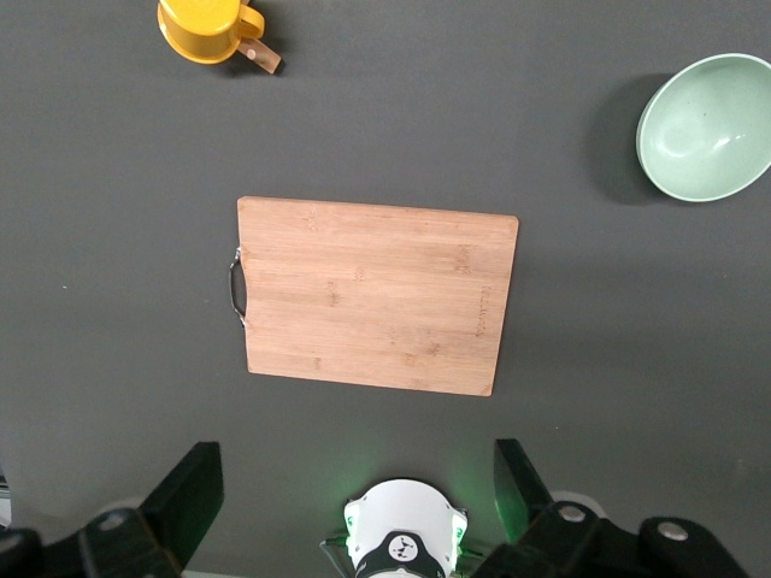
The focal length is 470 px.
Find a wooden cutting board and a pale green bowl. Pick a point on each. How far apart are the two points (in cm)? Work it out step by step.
Wooden cutting board: at (376, 295), depth ≈ 57.7 cm
Pale green bowl: at (707, 127), depth ≈ 48.7 cm
Difference across the image ≈ 39.3 cm
Depth difference = 57.7 - 48.7 = 9.0 cm
Total distance = √(difference across the image² + depth difference²) = √(39.3² + 9.0²) = 40.3 cm
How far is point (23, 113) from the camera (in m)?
0.55
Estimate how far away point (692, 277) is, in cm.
54.8
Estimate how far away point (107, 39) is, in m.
0.51
